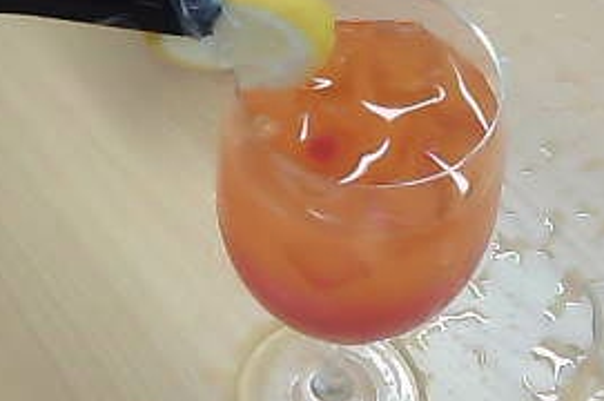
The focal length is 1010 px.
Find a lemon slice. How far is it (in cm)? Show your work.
Position in the image: (275, 34)
Edge pixels: (215, 27), (333, 27)
Size in the image = 333 − 215 = 118 px
Actual size ≈ 2.8 cm
Depth = focal length × actual size ÷ size in the image = 1010 × 2.8 ÷ 118 = 24.0 cm
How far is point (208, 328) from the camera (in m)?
0.429
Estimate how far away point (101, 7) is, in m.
0.217
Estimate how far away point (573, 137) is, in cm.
47.4
